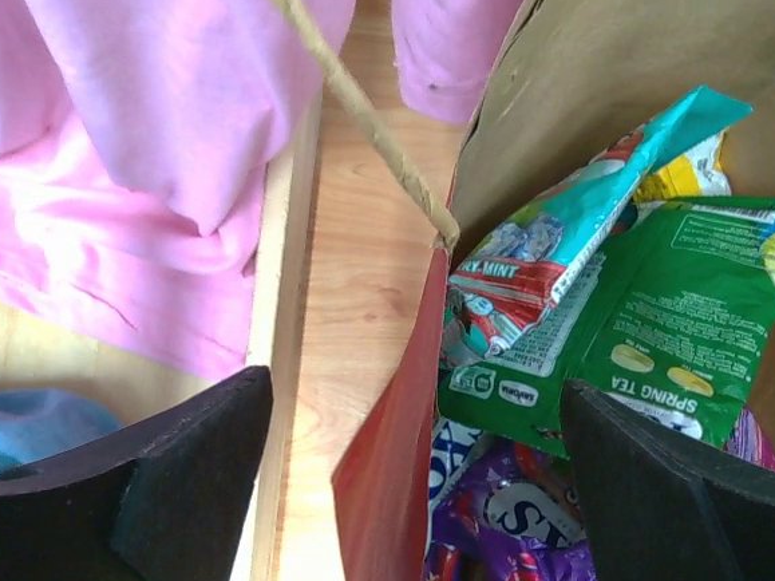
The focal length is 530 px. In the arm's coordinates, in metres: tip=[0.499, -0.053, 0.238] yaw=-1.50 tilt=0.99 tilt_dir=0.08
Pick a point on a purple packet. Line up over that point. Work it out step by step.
Purple packet: pixel (517, 493)
Spot straight below the gripper: (424, 381)
Offset right in the image ≈ 0.041 m
Offset up in the image ≈ -0.044 m
Image right, in the arm's axes = (cos(yaw), sin(yaw)) = (cos(-1.50), sin(-1.50)) = (0.071, -0.997)
Image up, in the arm's axes = (-sin(yaw), cos(yaw)) = (0.997, 0.071)
Move = offset right * image right + offset up * image up = 0.041 * (0.071, -0.997) + (-0.044) * (0.997, 0.071) = (-0.041, -0.044) m
New position = tip + move = (0.499, -0.053) + (-0.041, -0.044) = (0.458, -0.097) m
Length of the move = sqrt((-0.041)^2 + (-0.044)^2) = 0.060 m
Lined up before moving (within 0.02 m)? 0.060 >= 0.02, so no
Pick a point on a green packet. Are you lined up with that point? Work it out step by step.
Green packet: pixel (668, 313)
Spot straight below the gripper: (424, 381)
Offset right in the image ≈ 0.109 m
Offset up in the image ≈ 0.032 m
Image right, in the arm's axes = (cos(yaw), sin(yaw)) = (cos(-1.50), sin(-1.50)) = (0.071, -0.997)
Image up, in the arm's axes = (-sin(yaw), cos(yaw)) = (0.997, 0.071)
Move = offset right * image right + offset up * image up = 0.109 * (0.071, -0.997) + 0.032 * (0.997, 0.071) = (0.040, -0.106) m
New position = tip + move = (0.499, -0.053) + (0.040, -0.106) = (0.539, -0.159) m
Length of the move = sqrt(0.040^2 + (-0.106)^2) = 0.113 m
Lined up (within 0.02 m)? 0.113 >= 0.02, so no
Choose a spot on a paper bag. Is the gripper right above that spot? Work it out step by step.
Paper bag: pixel (590, 62)
Spot straight below the gripper: (424, 381)
Offset right in the image ≈ 0.063 m
Offset up in the image ≈ 0.121 m
Image right, in the arm's axes = (cos(yaw), sin(yaw)) = (cos(-1.50), sin(-1.50)) = (0.071, -0.997)
Image up, in the arm's axes = (-sin(yaw), cos(yaw)) = (0.997, 0.071)
Move = offset right * image right + offset up * image up = 0.063 * (0.071, -0.997) + 0.121 * (0.997, 0.071) = (0.125, -0.054) m
New position = tip + move = (0.499, -0.053) + (0.125, -0.054) = (0.624, -0.107) m
Length of the move = sqrt(0.125^2 + (-0.054)^2) = 0.136 m
Lined up (within 0.02 m)? 0.136 >= 0.02, so no
